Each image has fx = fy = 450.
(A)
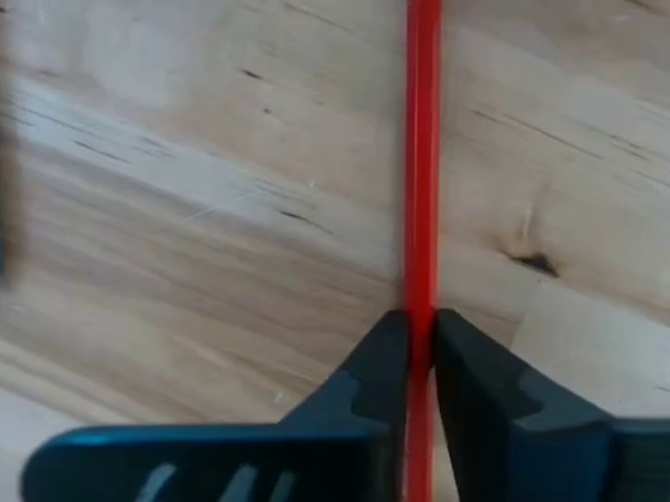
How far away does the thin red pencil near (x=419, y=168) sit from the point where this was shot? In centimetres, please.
9.5 cm from the camera.
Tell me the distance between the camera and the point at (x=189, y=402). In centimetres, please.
11.0 cm.
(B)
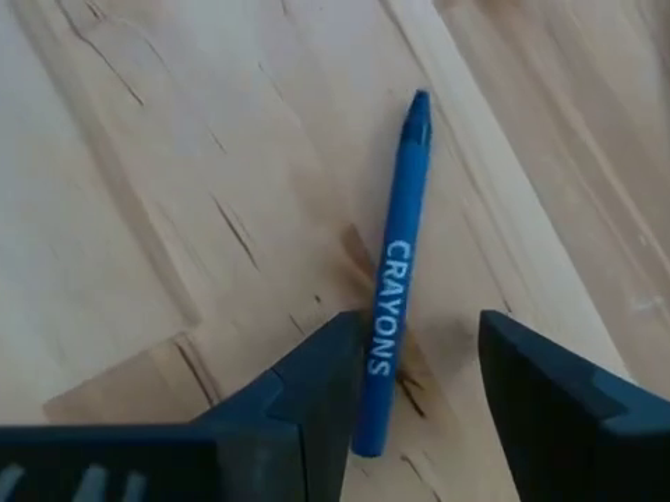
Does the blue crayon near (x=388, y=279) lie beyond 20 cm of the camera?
No.
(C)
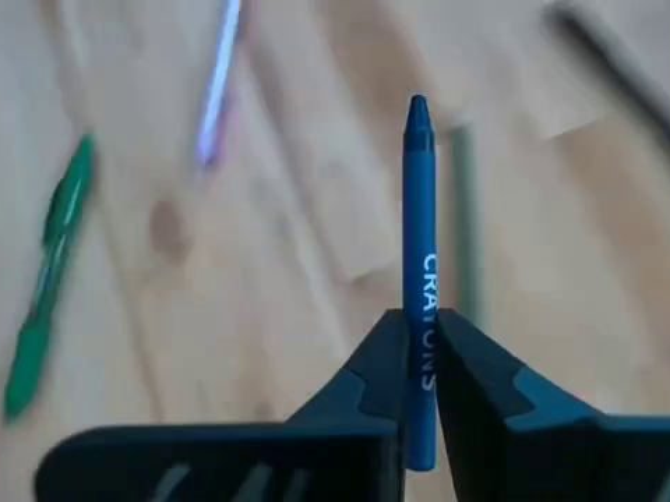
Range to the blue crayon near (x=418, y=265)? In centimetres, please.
Roughly 9.6 cm.
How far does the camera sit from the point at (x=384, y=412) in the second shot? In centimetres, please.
Estimated at 10.3 cm.
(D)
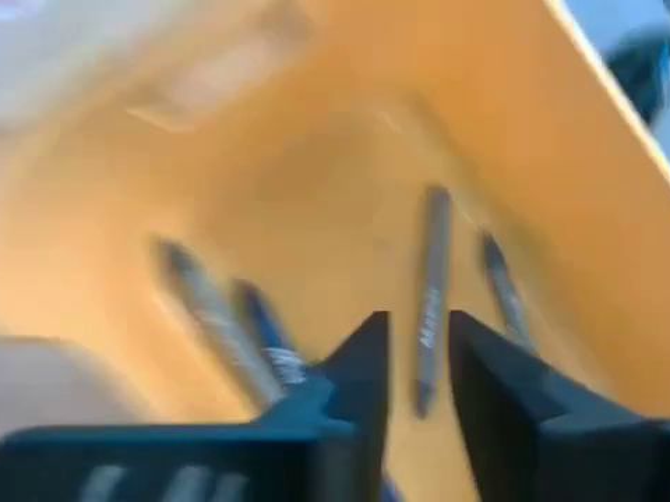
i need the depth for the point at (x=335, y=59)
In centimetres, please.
Roughly 18.0 cm from the viewpoint.
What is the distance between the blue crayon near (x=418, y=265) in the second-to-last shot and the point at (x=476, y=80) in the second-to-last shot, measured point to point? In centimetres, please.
It's about 17.3 cm.
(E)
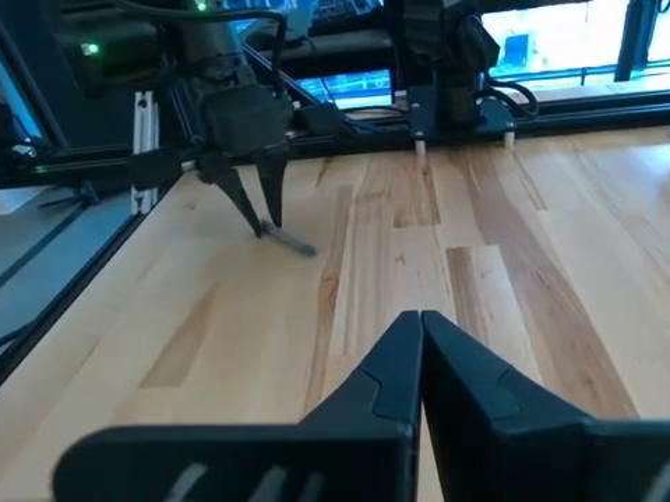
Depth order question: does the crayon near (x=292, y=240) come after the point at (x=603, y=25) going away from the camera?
No.
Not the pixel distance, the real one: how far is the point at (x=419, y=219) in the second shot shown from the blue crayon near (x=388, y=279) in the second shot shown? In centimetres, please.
Somewhere around 1.6 cm.
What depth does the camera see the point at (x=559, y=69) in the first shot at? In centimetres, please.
Its depth is about 9.3 cm.
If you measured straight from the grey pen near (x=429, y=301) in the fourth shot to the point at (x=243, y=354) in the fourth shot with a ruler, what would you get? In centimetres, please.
My estimate is 7.4 cm.
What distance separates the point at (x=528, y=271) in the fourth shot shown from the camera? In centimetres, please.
Close to 18.8 cm.
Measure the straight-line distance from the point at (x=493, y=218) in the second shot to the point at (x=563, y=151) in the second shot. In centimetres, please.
Looks like 2.5 cm.
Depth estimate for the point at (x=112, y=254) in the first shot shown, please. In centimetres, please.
10.6 cm.
